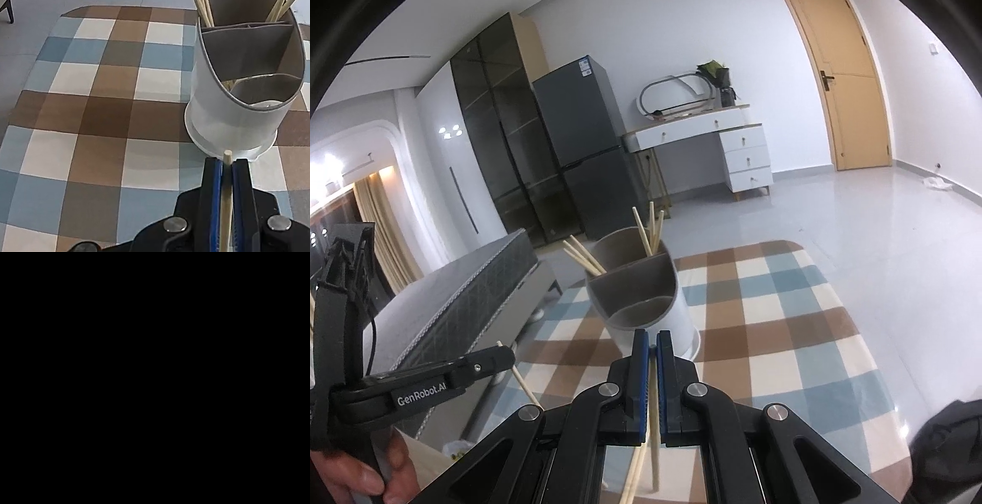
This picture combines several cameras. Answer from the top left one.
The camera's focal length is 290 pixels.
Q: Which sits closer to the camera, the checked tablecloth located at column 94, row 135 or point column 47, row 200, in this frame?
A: Point column 47, row 200
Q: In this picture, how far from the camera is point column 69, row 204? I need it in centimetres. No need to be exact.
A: 30 centimetres
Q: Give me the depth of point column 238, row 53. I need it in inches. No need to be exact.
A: 11 inches
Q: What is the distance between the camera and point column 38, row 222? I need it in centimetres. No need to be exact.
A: 28 centimetres
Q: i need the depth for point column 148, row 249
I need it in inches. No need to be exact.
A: 3 inches
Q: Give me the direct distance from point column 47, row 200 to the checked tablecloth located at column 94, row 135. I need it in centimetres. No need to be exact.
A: 10 centimetres
